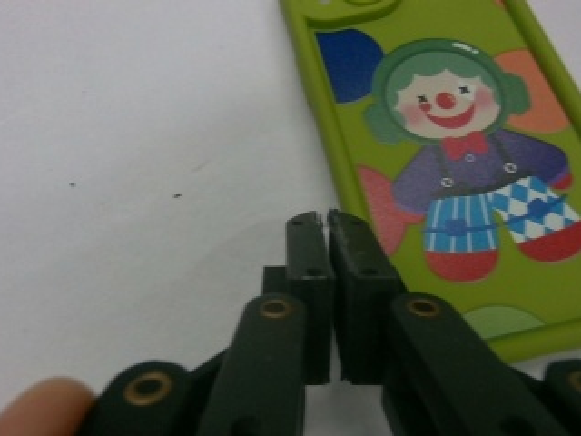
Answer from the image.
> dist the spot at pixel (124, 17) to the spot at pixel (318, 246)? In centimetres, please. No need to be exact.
13
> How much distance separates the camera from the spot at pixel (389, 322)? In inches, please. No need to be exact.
3
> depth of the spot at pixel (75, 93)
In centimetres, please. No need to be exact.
14
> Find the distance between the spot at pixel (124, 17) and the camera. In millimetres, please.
157
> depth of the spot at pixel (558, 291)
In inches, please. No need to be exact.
4
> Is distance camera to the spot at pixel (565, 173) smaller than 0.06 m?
No
